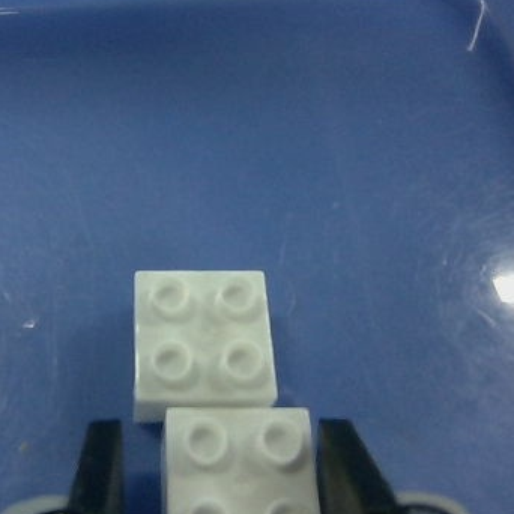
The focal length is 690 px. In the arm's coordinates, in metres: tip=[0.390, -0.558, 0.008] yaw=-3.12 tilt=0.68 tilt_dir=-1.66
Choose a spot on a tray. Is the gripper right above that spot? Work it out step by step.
Tray: pixel (364, 92)
Going straight down, the gripper lands at: (221, 465)
Offset right in the image ≈ 0.054 m
Offset up in the image ≈ 0.118 m
Image right, in the arm's axes = (cos(yaw), sin(yaw)) = (cos(-3.12), sin(-3.12)) = (-1.000, -0.022)
Image up, in the arm's axes = (-sin(yaw), cos(yaw)) = (0.022, -1.000)
Move = offset right · image right + offset up · image up = 0.054 · (-1.000, -0.022) + 0.118 · (0.022, -1.000) = (-0.051, -0.119) m
Target = tip + move = (0.390, -0.558) + (-0.051, -0.119) = (0.339, -0.677) m
Length of the move = √((-0.051)² + (-0.119)²) = 0.129 m
Lined up (within 0.02 m)? 0.129 ≥ 0.02, so no
